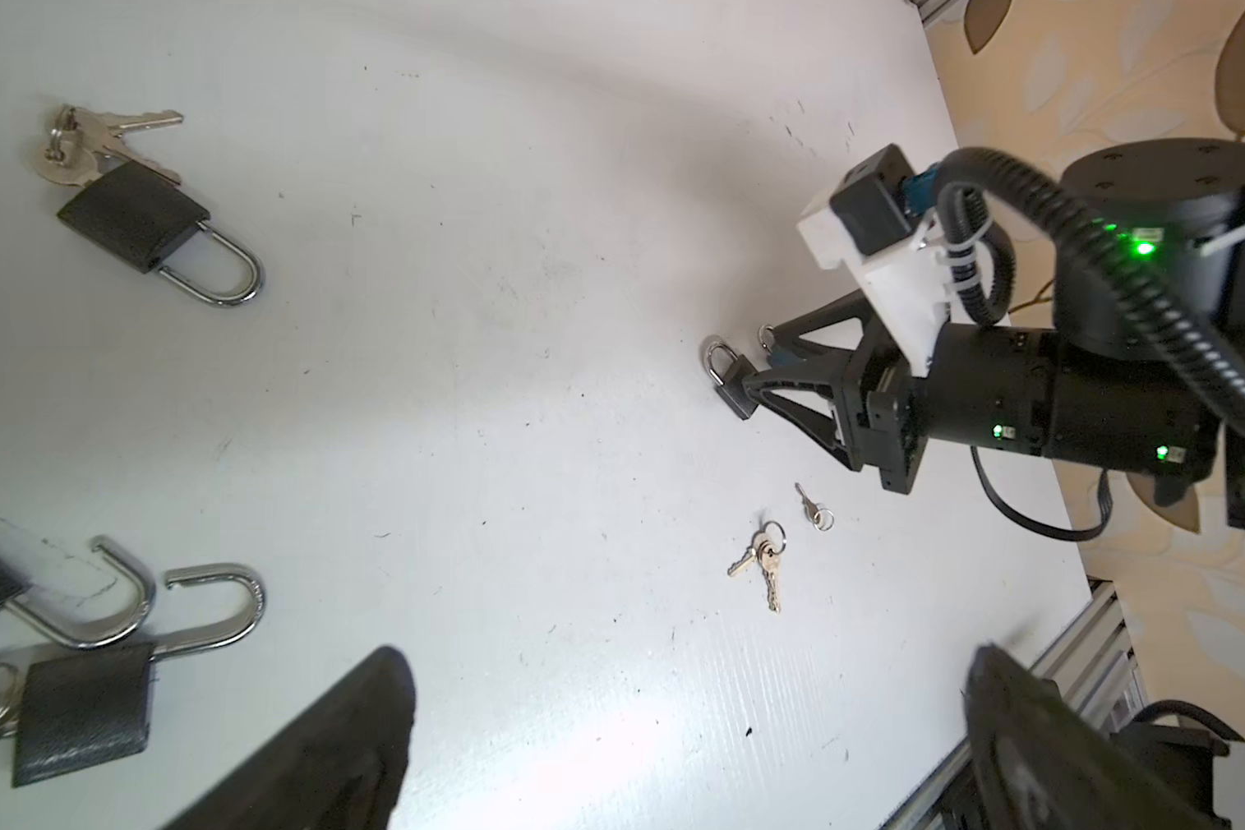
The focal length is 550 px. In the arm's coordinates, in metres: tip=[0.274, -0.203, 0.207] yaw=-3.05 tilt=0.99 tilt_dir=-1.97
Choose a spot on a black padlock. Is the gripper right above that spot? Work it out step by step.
Black padlock: at (131, 213)
Spot straight below the gripper: (424, 627)
Gap right in the image ≈ -0.128 m
Gap up in the image ≈ 0.138 m
Image right, in the arm's axes = (cos(yaw), sin(yaw)) = (cos(-3.05), sin(-3.05)) = (-0.996, -0.091)
Image up, in the arm's axes = (-sin(yaw), cos(yaw)) = (0.091, -0.996)
Move = gap right × image right + gap up × image up = -0.128 × (-0.996, -0.091) + 0.138 × (0.091, -0.996) = (0.140, -0.126) m
Target = tip + move = (0.274, -0.203) + (0.140, -0.126) = (0.414, -0.329) m
Length of the move = √(0.140² + (-0.126)²) = 0.188 m
Lined up (within 0.02 m)? 0.188 ≥ 0.02, so no
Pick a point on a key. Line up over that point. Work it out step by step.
Key: at (104, 127)
Spot straight below the gripper: (424, 627)
Gap right in the image ≈ -0.146 m
Gap up in the image ≈ 0.174 m
Image right, in the arm's axes = (cos(yaw), sin(yaw)) = (cos(-3.05), sin(-3.05)) = (-0.996, -0.091)
Image up, in the arm's axes = (-sin(yaw), cos(yaw)) = (0.091, -0.996)
Move = gap right × image right + gap up × image up = -0.146 × (-0.996, -0.091) + 0.174 × (0.091, -0.996) = (0.161, -0.160) m
Target = tip + move = (0.274, -0.203) + (0.161, -0.160) = (0.435, -0.363) m
Length of the move = √(0.161² + (-0.160)²) = 0.227 m
Lined up already (within 0.02 m)? 0.227 ≥ 0.02, so no
